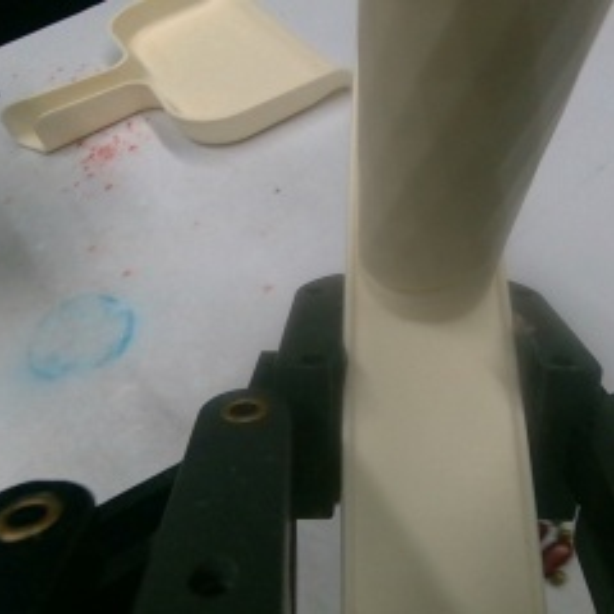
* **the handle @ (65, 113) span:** 8 cm.
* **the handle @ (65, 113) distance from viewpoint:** 32 cm.
